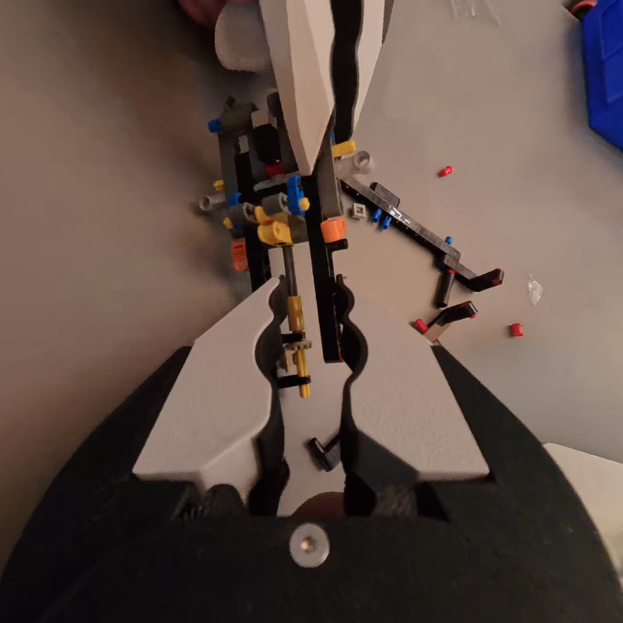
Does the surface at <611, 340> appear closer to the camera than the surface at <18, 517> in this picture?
No.
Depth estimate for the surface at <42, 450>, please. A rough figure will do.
Maybe 13 cm.
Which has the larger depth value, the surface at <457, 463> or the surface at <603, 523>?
The surface at <603, 523> is farther.
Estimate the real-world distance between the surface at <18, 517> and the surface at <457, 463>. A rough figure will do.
Around 15 cm, point to point.
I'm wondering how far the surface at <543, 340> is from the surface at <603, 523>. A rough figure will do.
Around 13 cm, point to point.
